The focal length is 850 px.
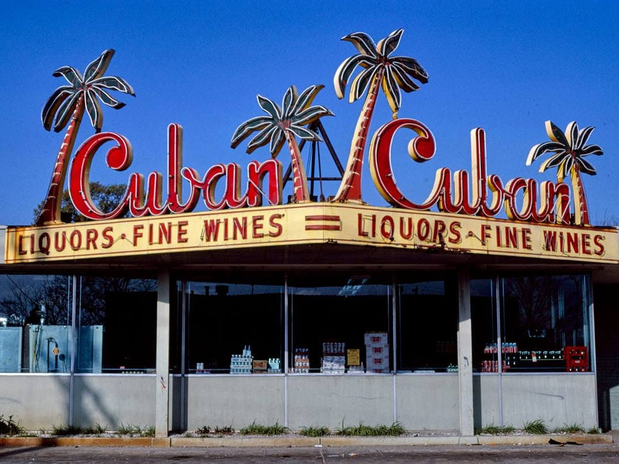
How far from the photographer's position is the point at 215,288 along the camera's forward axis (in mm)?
19622

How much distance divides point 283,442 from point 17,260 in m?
6.86

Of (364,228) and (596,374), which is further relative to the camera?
(596,374)

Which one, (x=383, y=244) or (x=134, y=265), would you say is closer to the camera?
(x=383, y=244)

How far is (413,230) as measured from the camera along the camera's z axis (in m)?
16.6

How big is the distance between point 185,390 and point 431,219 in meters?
6.78

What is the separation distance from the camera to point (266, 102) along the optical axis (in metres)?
17.3

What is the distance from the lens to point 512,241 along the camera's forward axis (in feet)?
57.9

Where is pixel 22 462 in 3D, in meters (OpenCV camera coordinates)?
(-5.17, 4.16, 15.31)

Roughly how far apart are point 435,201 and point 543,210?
9.02 ft

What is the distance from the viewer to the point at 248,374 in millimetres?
19167

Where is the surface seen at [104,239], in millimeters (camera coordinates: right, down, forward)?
(-4194, 157, 17416)

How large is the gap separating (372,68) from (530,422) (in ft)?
28.2

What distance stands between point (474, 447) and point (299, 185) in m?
6.64

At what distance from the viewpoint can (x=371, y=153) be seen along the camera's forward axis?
16804mm

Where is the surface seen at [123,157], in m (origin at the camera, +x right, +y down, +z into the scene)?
(-3.85, -1.54, 17.59)

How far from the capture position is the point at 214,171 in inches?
668

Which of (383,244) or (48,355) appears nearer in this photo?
(383,244)

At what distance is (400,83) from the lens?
18191 millimetres

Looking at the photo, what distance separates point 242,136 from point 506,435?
339 inches

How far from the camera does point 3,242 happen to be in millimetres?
18282
